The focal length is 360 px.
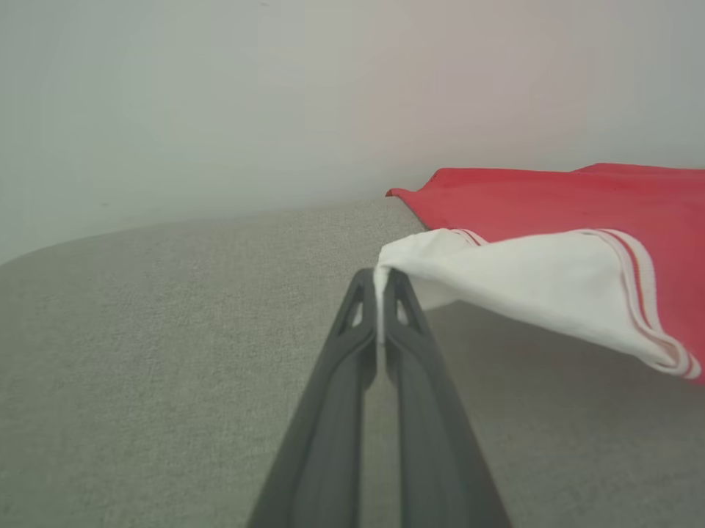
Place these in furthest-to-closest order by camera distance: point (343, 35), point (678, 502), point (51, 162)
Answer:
1. point (51, 162)
2. point (343, 35)
3. point (678, 502)

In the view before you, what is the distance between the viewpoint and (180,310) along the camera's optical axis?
0.27 metres

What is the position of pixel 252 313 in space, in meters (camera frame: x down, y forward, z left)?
(0.034, 0.263, 0.069)

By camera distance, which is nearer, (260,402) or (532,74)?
(260,402)

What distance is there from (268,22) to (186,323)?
1.160ft

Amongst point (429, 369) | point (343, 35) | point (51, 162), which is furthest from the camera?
point (51, 162)

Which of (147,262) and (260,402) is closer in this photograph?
(260,402)

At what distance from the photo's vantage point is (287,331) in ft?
0.81

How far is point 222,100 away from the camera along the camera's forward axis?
0.47 meters

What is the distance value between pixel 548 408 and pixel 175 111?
0.52 m

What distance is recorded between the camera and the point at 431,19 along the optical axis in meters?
0.41

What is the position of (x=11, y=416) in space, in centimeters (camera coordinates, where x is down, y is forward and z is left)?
(8.9, 22.3, 19.8)

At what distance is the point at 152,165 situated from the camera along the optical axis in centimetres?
51.8

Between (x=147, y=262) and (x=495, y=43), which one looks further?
(x=495, y=43)

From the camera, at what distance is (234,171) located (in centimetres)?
52.7

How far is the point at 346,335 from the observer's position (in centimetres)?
8.0

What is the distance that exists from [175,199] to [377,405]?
484 millimetres

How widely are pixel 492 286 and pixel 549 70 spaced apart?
499 mm

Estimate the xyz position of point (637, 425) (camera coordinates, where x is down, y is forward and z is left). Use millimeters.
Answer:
(88, 173, -152)

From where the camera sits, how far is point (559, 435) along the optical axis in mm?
175

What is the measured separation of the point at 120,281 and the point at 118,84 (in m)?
0.28

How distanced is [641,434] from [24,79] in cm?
67.7

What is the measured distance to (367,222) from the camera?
0.35m
